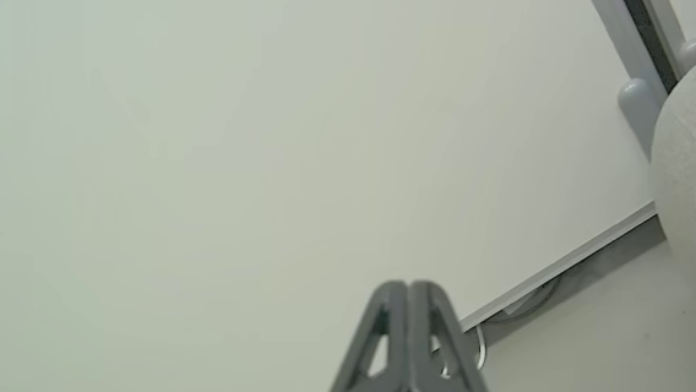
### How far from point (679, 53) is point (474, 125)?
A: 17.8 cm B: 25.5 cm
B

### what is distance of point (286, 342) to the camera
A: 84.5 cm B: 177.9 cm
A

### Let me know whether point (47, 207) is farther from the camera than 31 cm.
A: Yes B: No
A

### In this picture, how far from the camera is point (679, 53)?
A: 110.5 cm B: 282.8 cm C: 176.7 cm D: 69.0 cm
D

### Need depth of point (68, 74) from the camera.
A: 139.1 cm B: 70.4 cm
B

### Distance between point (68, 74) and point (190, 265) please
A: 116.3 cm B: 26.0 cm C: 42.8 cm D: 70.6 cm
B

